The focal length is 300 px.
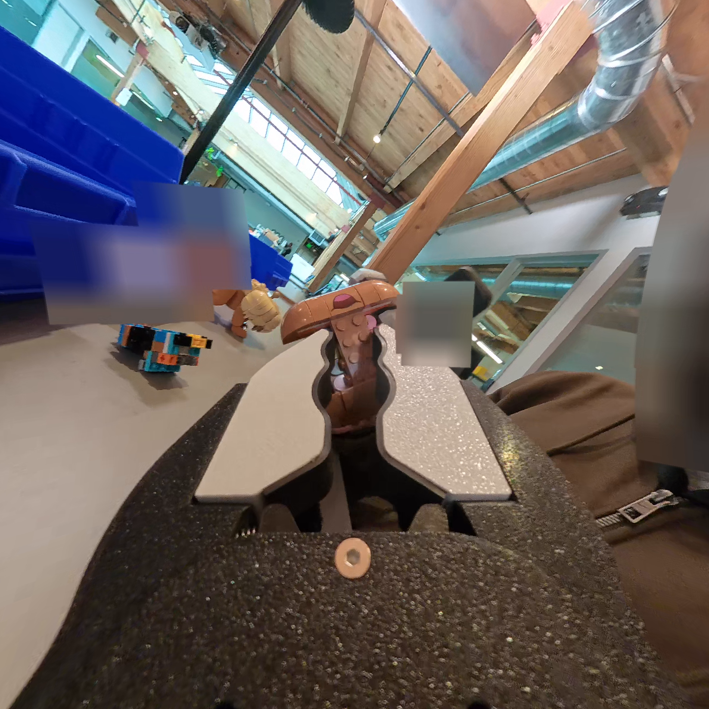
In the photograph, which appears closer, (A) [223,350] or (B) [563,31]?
(A) [223,350]

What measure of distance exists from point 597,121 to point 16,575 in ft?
8.321

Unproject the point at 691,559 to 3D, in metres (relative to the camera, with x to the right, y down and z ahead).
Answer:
(0.204, 0.125, 0.182)

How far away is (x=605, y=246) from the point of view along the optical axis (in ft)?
7.160

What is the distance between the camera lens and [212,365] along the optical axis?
0.317 meters

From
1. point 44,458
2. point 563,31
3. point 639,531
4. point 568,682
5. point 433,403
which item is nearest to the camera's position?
point 568,682

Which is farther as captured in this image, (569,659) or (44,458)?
(44,458)

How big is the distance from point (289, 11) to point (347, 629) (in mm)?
1848

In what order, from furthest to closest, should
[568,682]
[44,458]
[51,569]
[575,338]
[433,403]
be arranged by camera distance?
[575,338] > [44,458] > [51,569] > [433,403] > [568,682]

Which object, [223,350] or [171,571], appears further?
[223,350]

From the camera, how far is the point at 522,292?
4.002 metres

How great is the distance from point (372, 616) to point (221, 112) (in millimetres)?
1682

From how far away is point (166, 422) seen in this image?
0.671ft

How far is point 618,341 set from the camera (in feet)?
5.828

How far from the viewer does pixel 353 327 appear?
0.137 m

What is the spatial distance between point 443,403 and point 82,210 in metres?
0.222

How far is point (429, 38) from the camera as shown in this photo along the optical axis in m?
1.635

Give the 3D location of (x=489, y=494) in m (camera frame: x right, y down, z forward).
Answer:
(0.028, 0.030, 0.063)

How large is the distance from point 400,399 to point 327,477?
3.0cm

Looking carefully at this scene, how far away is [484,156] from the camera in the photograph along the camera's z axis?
5.413 feet

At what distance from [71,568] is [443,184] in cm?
193.7

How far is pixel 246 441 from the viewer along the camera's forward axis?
7.5 centimetres

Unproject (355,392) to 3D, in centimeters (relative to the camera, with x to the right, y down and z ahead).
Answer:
(0.0, 1.7, 12.7)
